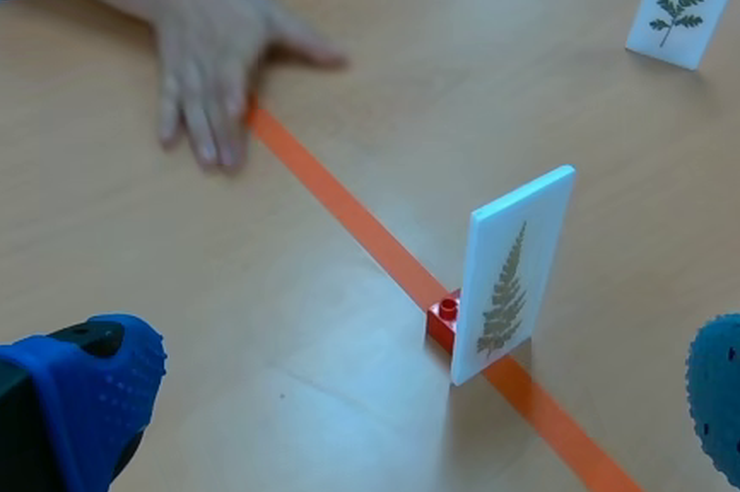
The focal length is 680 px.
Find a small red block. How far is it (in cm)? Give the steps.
Pixel: (445, 310)
Edges: (443, 299), (443, 347)
Size in pixels = 347 − 299 = 48 px
Physical size ≈ 2.5 cm
Depth = focal length × physical size / size in pixels = 680 × 2.5 / 48 = 35.4 cm
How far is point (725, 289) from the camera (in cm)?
39.1
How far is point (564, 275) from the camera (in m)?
0.392
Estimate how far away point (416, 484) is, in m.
0.314
